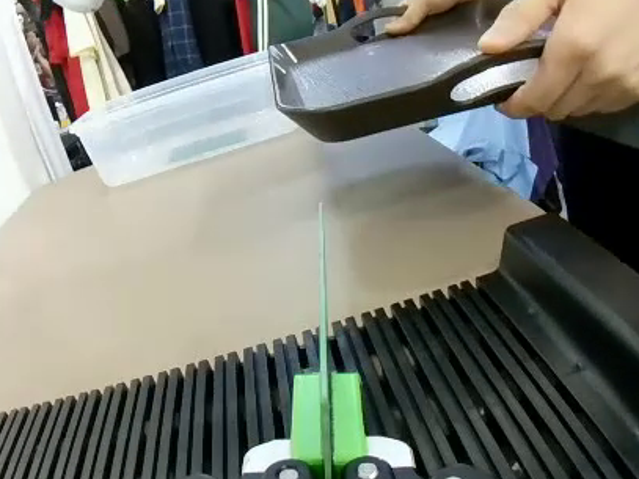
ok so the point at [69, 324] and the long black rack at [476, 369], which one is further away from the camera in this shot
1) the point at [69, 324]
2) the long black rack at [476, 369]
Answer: 1
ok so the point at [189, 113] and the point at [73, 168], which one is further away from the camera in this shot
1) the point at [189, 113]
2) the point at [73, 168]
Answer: 2
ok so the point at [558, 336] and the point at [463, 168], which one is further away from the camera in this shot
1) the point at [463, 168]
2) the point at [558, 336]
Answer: 1
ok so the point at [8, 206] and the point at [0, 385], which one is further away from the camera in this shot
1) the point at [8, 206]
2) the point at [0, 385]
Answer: 1
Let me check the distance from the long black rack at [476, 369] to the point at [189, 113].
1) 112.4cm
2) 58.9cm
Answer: 2
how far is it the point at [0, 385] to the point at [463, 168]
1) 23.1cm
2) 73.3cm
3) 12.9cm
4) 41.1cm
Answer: 4
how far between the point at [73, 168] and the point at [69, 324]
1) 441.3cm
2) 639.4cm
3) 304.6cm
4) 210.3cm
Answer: 4
